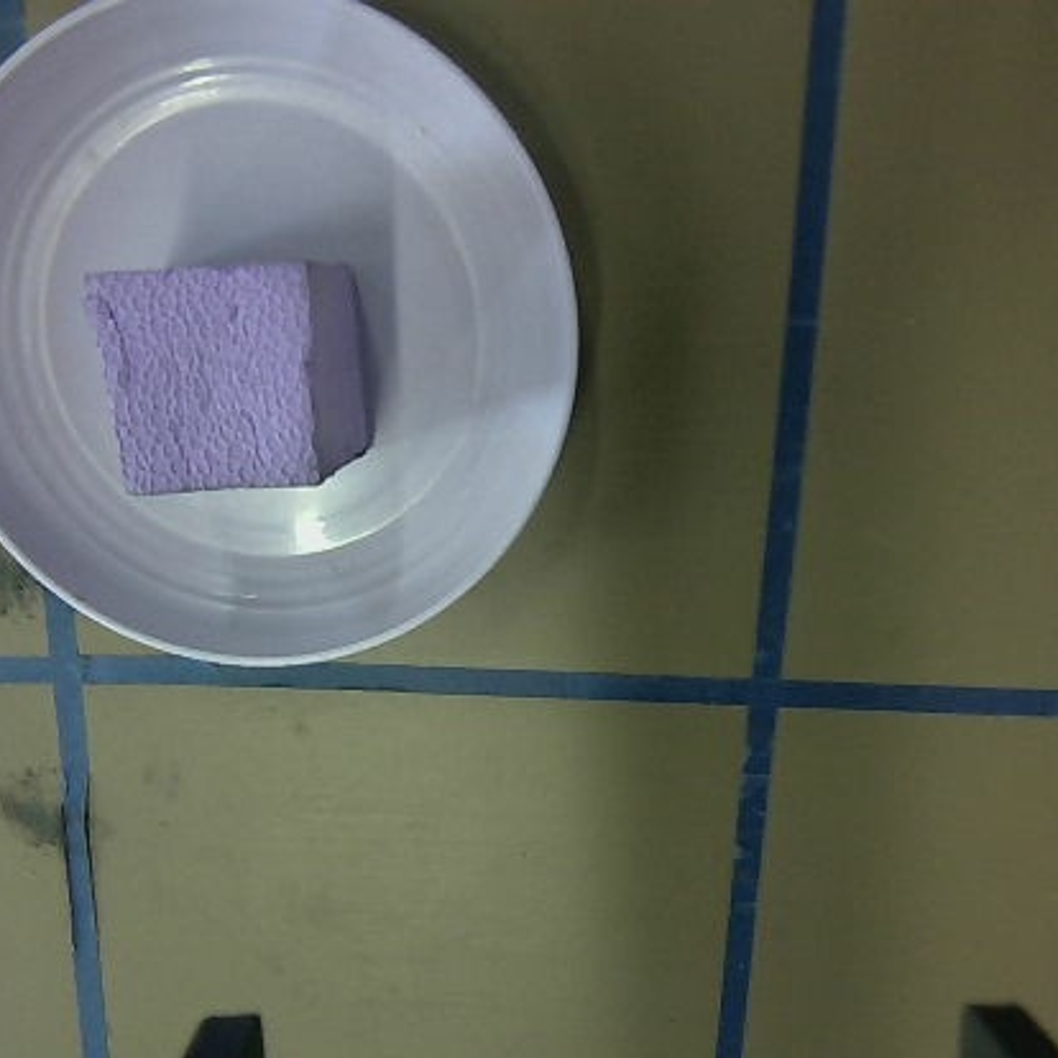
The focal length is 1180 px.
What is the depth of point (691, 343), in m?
0.370
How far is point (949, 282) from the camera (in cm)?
36.1
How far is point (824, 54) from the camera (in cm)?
34.4
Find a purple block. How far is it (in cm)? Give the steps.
Location: (231, 364)
Edges: (107, 384), (358, 370)
Size in the image = sqrt((358 - 107)**2 + (384 - 370)**2) = 251 px
True size ~ 7.2 cm
Distance from the camera = focal length * true size / size in the image = 1180 * 7.2 / 251 = 33.8 cm
